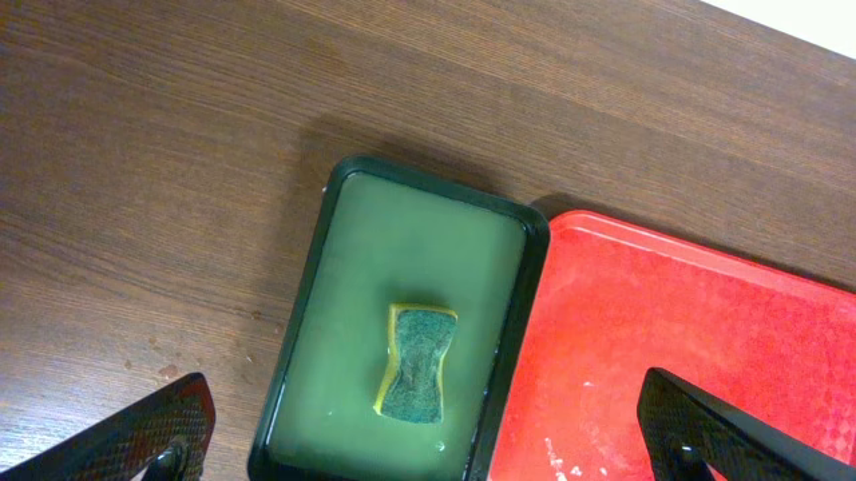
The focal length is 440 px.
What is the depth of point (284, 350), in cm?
34.5
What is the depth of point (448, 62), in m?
0.404
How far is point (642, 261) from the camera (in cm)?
42.3
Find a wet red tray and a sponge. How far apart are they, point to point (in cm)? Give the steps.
Wet red tray: pixel (649, 301), depth ≈ 42.2 cm
Sponge: pixel (423, 325), depth ≈ 35.7 cm
Offset in the image plane ≈ 22.0 cm
Depth offset = 42.2 − 35.7 = 6.5 cm
Distance = √(offset in the image plane² + depth offset²) = √(22.0² + 6.5²) = 22.9 cm
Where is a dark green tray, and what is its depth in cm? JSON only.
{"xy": [522, 295], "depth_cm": 38.1}
